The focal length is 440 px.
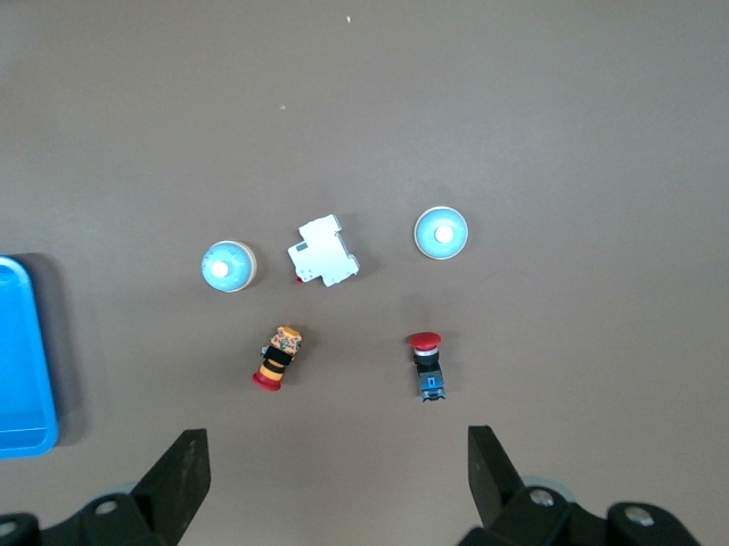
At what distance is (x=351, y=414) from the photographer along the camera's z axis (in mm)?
574

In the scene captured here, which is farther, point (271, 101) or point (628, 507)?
point (271, 101)

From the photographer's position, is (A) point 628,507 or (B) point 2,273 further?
(B) point 2,273

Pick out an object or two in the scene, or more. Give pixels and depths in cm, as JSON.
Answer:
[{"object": "red-capped button", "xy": [427, 364], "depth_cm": 53.1}, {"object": "tray", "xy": [23, 432], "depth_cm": 58.5}, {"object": "orange-and-black switch", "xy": [277, 357], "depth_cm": 54.0}, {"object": "white breaker", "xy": [324, 251], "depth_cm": 51.4}]

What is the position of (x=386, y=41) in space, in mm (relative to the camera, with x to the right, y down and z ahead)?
(23, -274, 513)

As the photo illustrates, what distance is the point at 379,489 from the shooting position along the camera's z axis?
0.587 metres

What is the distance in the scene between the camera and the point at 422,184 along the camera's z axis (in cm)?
53.3

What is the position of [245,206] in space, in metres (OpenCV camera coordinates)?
(-0.151, -0.085, 0.545)

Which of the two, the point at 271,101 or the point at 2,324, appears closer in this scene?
the point at 271,101

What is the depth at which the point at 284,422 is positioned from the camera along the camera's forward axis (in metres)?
0.580

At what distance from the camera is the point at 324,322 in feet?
1.837

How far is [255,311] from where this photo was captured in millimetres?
562

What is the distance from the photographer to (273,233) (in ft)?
1.799

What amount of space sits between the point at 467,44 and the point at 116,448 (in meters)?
0.686

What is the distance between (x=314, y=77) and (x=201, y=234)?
23.7 cm

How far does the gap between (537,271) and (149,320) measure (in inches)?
19.50

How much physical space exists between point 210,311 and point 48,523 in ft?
1.286

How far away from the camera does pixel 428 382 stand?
53.0 cm
